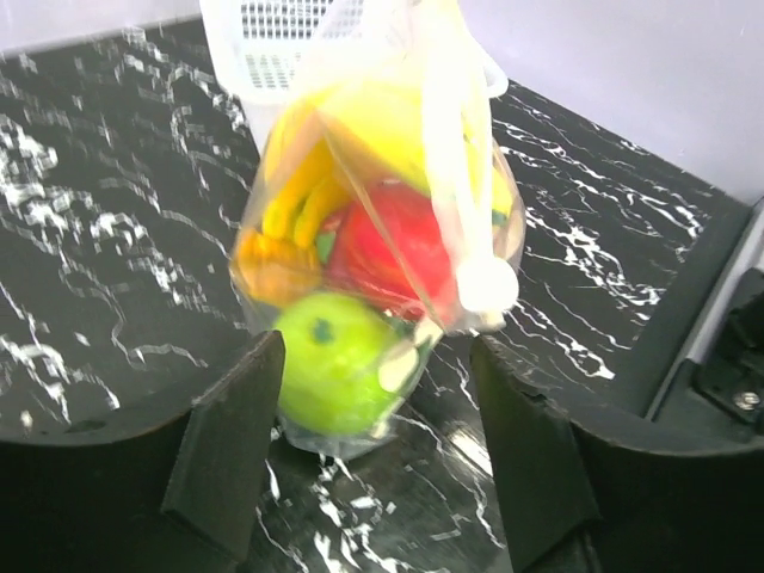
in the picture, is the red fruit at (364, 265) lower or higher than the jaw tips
higher
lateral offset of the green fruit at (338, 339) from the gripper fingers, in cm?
left 2.0
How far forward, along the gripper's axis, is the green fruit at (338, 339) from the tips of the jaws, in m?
0.042
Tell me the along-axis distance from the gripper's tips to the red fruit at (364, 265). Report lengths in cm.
6.3
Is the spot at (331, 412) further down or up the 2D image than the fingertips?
down
